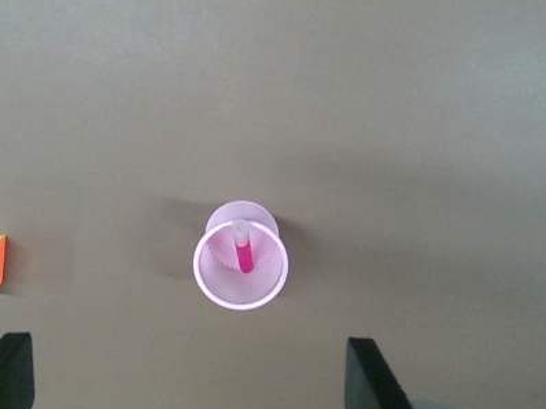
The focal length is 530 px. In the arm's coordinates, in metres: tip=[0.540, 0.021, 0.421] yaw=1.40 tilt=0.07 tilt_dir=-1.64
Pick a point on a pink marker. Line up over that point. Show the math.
Pink marker: pixel (239, 225)
Where the gripper would land: (241, 188)
Error right in the picture ≈ 0.001 m
Error up in the picture ≈ -0.023 m
Picture right, in the arm's axes = (cos(yaw), sin(yaw)) = (cos(1.40), sin(1.40)) = (0.170, 0.985)
Picture up, in the arm's axes = (-sin(yaw), cos(yaw)) = (-0.985, 0.170)
Move = error right × picture right + error up × picture up = 0.001 × (0.170, 0.985) + (-0.023) × (-0.985, 0.170) = (0.023, -0.003) m
Target = tip + move = (0.540, 0.021) + (0.023, -0.003) = (0.563, 0.018) m
Length of the move = √(0.023² + (-0.003)²) = 0.023 m
Lined up to begin with (within 0.02 m)? 0.023 ≥ 0.02, so no
